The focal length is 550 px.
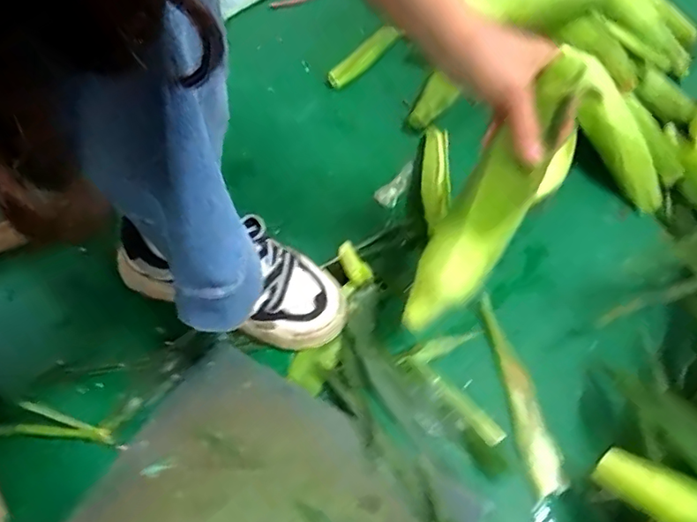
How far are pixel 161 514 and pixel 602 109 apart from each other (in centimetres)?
69.4

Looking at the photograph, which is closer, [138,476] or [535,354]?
[138,476]

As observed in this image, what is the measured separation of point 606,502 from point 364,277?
0.32m

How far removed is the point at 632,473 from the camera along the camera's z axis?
0.46m

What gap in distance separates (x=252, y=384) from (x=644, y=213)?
0.53m

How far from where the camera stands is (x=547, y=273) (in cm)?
67.6

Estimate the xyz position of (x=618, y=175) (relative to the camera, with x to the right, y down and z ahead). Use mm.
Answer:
(352, -111, 716)

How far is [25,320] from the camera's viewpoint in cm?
60.2

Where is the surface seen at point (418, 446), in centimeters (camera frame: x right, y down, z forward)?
(6.9, 18.3, 53.9)

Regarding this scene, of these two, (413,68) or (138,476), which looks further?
(413,68)

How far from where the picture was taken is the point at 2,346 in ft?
1.92

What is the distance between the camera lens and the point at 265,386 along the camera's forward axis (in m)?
0.54

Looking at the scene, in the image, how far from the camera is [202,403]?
0.53 m

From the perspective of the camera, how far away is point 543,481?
1.716ft

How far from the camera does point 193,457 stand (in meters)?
0.50

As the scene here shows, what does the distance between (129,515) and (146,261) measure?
9.12 inches

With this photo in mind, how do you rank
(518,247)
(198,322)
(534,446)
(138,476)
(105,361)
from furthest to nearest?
(518,247), (105,361), (534,446), (138,476), (198,322)

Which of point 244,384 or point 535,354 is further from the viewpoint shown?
point 535,354

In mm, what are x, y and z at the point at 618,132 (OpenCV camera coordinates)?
(346, -165, 704)

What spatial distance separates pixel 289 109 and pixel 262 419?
1.490 feet

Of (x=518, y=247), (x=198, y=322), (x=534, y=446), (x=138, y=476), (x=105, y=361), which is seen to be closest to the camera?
(x=198, y=322)

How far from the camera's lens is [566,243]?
77.7 cm

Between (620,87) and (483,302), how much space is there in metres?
0.37
